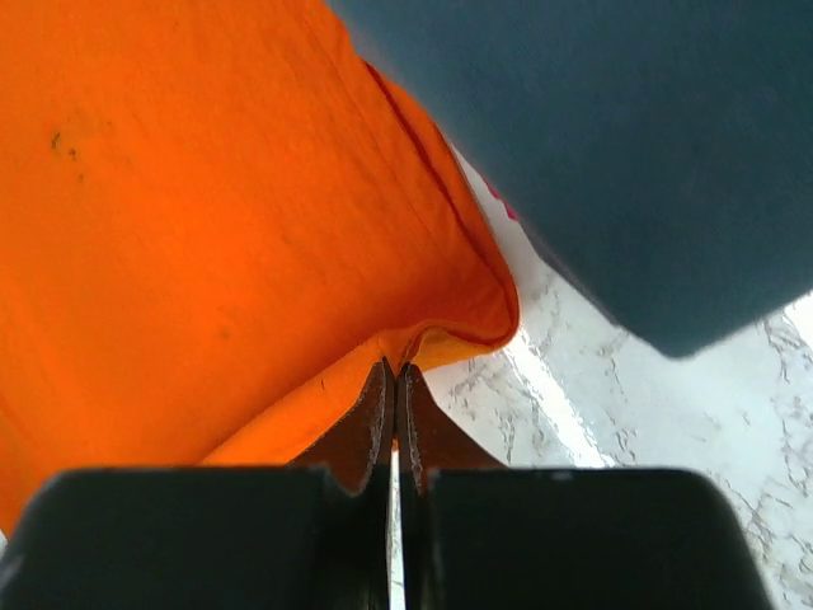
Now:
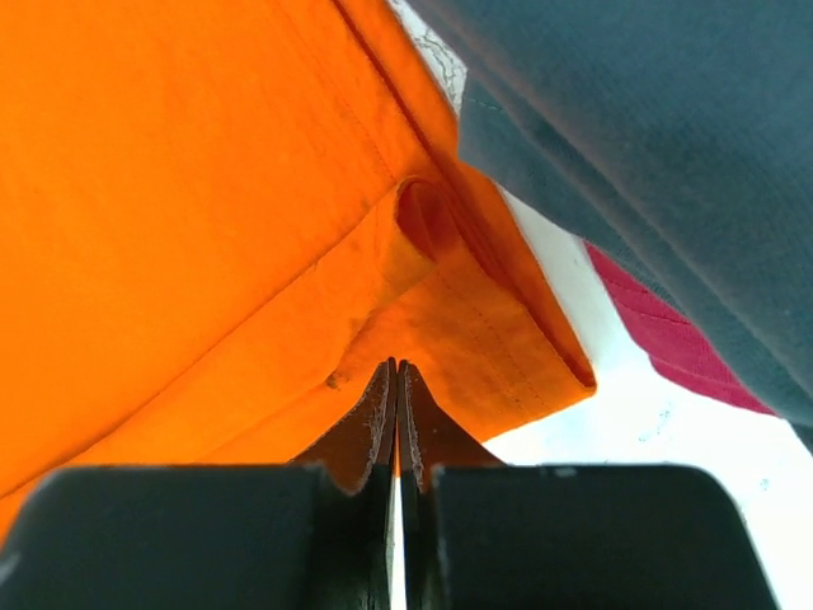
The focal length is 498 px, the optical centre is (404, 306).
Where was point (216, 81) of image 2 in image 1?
[226, 23]
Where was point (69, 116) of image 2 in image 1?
[128, 59]
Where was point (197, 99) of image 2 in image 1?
[214, 39]
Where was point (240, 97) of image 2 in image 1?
[243, 34]
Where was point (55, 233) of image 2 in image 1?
[119, 152]
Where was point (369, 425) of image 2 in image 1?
on the gripper
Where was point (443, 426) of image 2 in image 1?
on the gripper
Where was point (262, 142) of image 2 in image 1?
[258, 69]
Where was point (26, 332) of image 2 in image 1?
[100, 234]
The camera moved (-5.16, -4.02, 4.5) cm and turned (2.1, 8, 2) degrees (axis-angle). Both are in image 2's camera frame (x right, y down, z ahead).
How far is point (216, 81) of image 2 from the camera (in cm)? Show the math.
In image 1: (226, 23)
Lens distortion: small
Corrected for the turn = (226, 23) rotated by (-2.1, -8, -2) degrees = (137, 37)
Shift in x = 137 − 216 = -79 px
Pixels from centre = 137 − 404 = -267 px
Depth = (focal length × move right − pixels from centre × move ahead) ÷ shift = (498 × (-5.16) − (-267) × 4.5) ÷ (-79) = (-2569.68 − (-1201.5)) ÷ (-79) = -1368.18 ÷ (-79) = 17.3 cm
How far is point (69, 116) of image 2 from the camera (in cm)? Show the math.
In image 1: (128, 59)
Lens distortion: small
Corrected for the turn = (128, 59) rotated by (-2.1, -8, -2) degrees = (26, 71)
Shift in y = 71 − 116 = -45 px
Pixels from centre = 71 − 306 = -235 px
Depth = (focal length × move down − pixels from centre × move ahead) ÷ shift = (498 × (-4.02) − (-235) × 4.5) ÷ (-45) = (-2001.96 − (-1057.5)) ÷ (-45) = -944.46 ÷ (-45) = 21.0 cm
